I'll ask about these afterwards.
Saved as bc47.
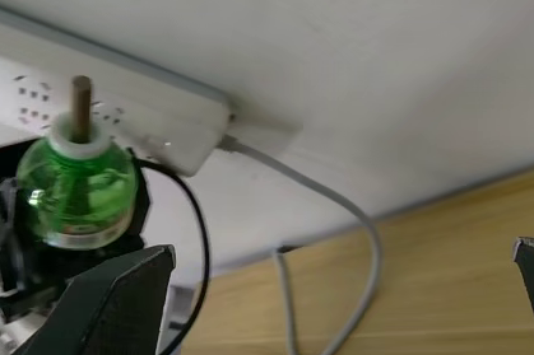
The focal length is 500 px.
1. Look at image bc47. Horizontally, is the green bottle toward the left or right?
Left.
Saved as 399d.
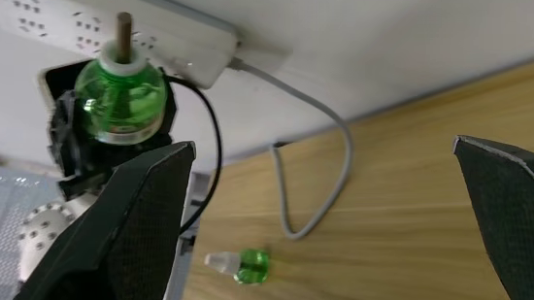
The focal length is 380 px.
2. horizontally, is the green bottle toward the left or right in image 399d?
Left.
